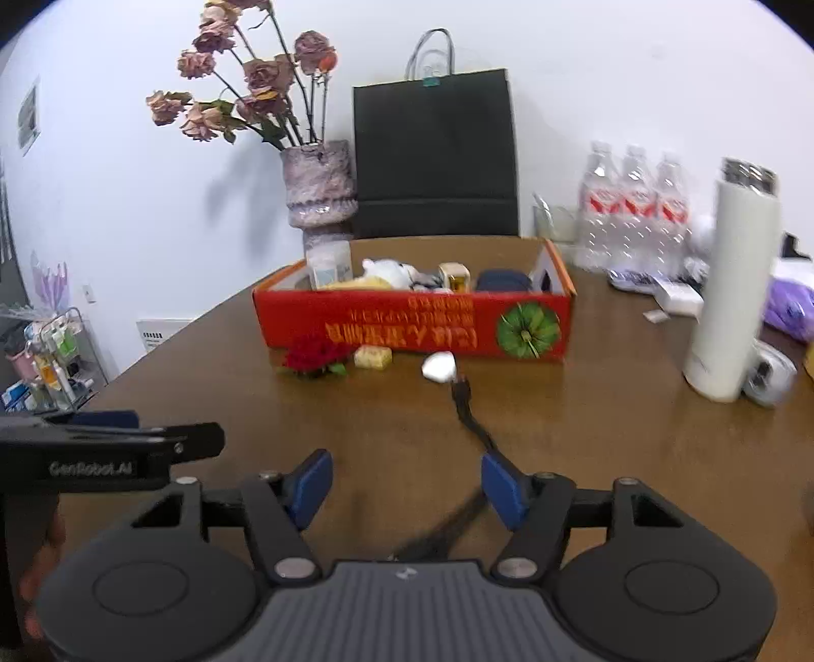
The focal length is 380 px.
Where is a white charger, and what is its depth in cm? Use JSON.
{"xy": [439, 368], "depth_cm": 33.0}
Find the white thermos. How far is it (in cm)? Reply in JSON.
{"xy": [727, 291], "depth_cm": 22.2}
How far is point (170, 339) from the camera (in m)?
0.493
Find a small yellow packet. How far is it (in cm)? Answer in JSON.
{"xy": [372, 357], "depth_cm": 35.9}
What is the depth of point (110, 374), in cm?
138.7
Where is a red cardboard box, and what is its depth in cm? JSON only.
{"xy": [412, 321], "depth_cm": 35.1}
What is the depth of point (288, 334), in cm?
39.9
